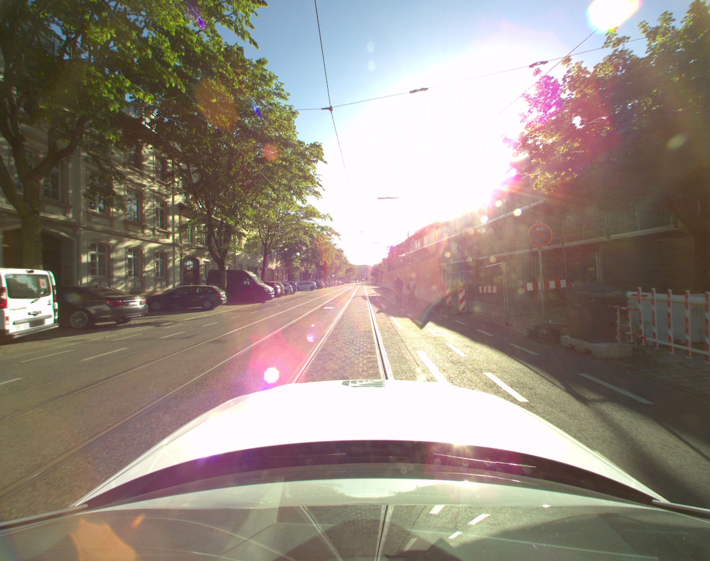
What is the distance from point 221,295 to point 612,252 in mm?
18375

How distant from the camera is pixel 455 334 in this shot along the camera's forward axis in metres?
7.42

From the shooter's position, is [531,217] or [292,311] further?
[531,217]

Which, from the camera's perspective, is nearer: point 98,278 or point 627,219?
point 627,219

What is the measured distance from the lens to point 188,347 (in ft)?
20.5

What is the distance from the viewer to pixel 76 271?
1358cm

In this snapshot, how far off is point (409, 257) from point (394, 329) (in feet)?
137

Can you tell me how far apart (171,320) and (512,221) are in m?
22.9

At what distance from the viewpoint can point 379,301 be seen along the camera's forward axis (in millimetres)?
18664

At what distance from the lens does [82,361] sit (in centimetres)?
526

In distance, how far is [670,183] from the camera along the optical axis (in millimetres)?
7438

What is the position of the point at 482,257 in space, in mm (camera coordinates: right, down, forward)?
(10685, -1897, 23238)

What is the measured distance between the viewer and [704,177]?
622 cm

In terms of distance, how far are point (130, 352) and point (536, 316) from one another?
1239 cm

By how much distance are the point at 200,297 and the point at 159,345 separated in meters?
10.1

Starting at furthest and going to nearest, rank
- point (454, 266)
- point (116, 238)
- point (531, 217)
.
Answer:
point (454, 266) → point (531, 217) → point (116, 238)

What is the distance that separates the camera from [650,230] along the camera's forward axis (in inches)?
422

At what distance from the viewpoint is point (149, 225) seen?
18.4 meters

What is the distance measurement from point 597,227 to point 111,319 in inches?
865

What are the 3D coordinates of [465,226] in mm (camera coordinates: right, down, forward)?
(11280, -5461, 28351)

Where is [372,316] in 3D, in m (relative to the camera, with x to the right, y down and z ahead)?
(0.52, 1.53, 11.02)

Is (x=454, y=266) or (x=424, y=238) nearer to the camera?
(x=454, y=266)

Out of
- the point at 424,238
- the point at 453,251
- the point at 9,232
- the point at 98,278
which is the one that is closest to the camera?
the point at 9,232
